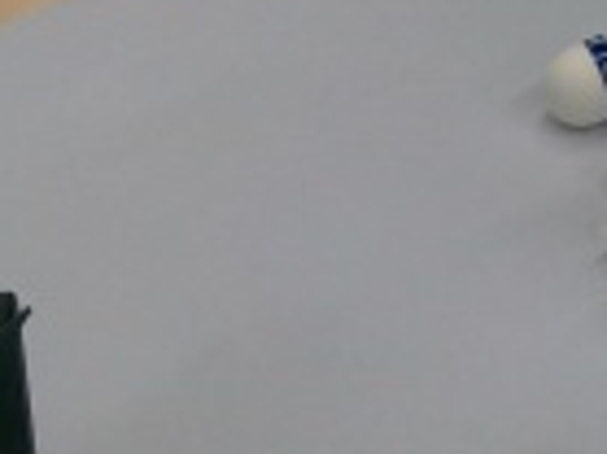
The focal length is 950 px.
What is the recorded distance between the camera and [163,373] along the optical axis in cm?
25.3

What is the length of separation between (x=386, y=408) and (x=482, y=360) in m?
0.028

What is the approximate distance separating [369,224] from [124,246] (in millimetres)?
75

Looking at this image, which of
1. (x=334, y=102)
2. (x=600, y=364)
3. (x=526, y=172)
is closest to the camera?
(x=600, y=364)

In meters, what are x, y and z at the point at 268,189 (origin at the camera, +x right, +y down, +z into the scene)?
(-0.011, -0.011, 0.304)

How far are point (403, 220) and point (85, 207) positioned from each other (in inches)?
4.09

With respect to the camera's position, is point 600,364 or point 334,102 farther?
point 334,102

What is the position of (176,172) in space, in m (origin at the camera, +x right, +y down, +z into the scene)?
(-0.041, -0.018, 0.317)

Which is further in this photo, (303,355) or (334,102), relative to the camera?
(334,102)

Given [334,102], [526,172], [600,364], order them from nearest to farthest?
[600,364]
[526,172]
[334,102]

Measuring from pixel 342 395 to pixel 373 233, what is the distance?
2.36 inches

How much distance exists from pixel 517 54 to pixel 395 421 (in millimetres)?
165

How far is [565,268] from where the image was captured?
261 millimetres

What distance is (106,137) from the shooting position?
339 mm

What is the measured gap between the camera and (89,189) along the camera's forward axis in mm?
317

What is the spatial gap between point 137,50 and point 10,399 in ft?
1.016

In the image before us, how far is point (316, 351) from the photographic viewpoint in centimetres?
25.2

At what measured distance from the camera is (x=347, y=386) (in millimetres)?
241

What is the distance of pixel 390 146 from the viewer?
0.312 meters

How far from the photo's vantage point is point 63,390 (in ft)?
0.833

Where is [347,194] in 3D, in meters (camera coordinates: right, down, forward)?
(0.014, -0.010, 0.298)

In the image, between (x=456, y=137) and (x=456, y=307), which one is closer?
(x=456, y=307)

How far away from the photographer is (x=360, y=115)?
328 millimetres
